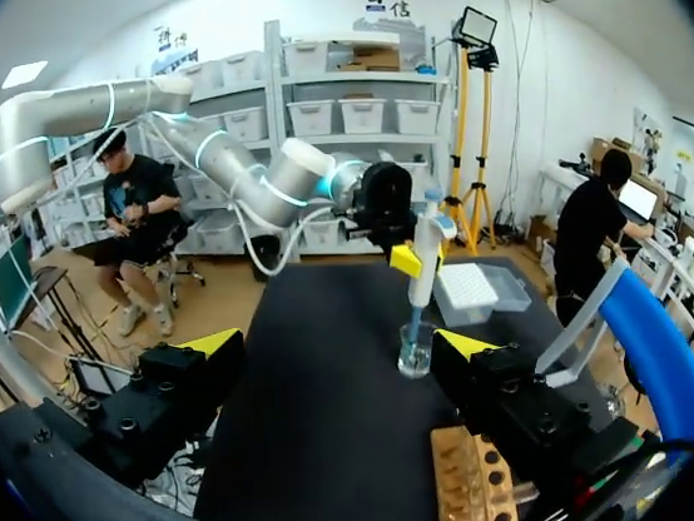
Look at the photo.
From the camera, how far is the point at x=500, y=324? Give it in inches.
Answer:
About 18.9 in
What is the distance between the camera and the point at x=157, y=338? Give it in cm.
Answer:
About 133.0 cm
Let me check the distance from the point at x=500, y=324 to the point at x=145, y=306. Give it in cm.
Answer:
About 215.6 cm
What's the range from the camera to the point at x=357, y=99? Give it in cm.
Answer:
About 151.8 cm
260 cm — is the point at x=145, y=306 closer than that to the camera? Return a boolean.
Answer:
True
